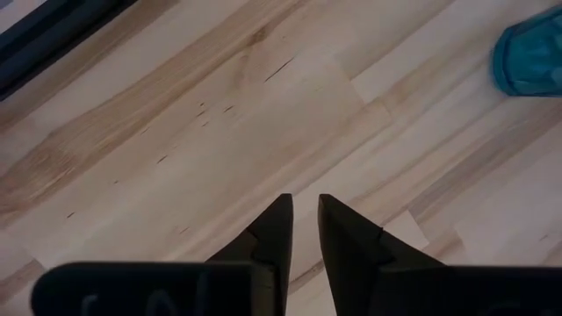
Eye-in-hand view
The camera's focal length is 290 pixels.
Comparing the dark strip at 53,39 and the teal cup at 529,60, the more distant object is the teal cup.
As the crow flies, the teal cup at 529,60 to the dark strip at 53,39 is 32.6 cm.
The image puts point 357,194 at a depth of 23.6 cm.
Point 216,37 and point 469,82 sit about 20.6 cm from each other.
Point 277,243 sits 6.7 cm from the camera.
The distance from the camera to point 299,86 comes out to 21.4 cm.
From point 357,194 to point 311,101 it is 8.6 cm.
